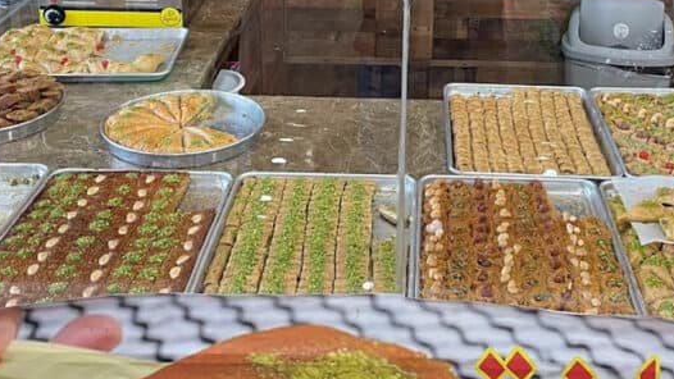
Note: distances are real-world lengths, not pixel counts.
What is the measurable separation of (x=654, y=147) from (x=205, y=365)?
1.22 meters

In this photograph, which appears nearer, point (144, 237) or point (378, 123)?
point (144, 237)

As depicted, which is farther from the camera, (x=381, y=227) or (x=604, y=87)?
(x=604, y=87)

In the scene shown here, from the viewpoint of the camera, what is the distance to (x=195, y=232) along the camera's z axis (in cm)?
221

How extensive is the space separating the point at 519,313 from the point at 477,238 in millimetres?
249

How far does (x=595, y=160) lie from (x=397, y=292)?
745mm

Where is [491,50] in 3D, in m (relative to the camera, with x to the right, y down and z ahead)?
(0.41, -0.37, 2.88)

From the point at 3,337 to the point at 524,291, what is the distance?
921mm

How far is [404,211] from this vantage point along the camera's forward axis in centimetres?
222

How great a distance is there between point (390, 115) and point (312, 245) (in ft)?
1.93

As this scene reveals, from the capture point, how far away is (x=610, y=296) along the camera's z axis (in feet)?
6.65

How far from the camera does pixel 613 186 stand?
7.84 ft

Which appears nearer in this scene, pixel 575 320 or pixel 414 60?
pixel 575 320

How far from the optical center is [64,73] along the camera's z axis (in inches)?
115

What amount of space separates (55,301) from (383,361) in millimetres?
583

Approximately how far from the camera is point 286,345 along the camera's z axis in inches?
77.7

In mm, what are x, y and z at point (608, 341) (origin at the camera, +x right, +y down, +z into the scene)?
(481, 270, 1937)

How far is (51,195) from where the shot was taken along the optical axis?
2342 mm

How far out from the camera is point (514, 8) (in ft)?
8.98

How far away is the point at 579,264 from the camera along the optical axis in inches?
83.6

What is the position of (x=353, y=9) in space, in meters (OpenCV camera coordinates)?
(0.04, -0.46, 2.82)
